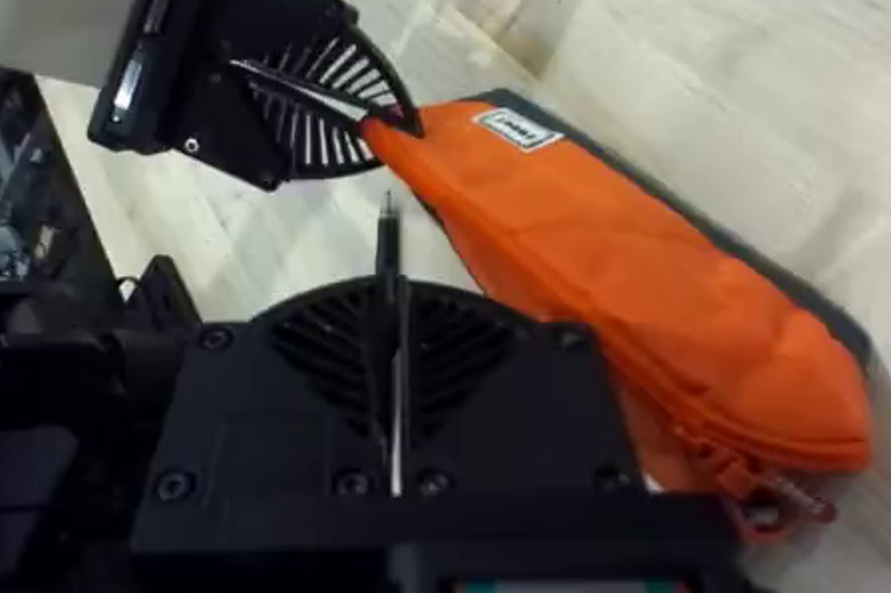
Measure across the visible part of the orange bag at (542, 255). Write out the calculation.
Actual size ≈ 20.8 cm
Endpoints: (366, 137), (860, 469)
Size in the image = √((860 − 366)² + (469 − 137)²) = 595 px
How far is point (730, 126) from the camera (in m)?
0.306
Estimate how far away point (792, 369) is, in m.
0.220
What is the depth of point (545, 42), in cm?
37.4
